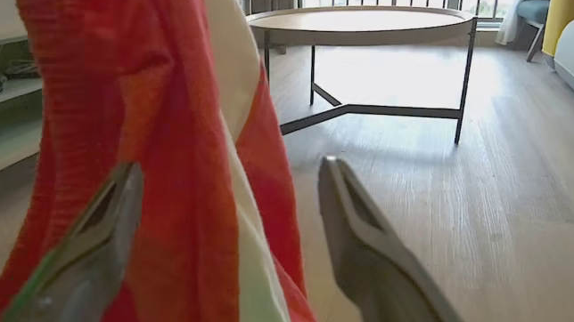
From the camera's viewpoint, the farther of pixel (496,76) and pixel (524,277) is pixel (496,76).
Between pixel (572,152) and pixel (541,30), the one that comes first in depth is pixel (572,152).
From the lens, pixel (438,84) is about 228 cm away.
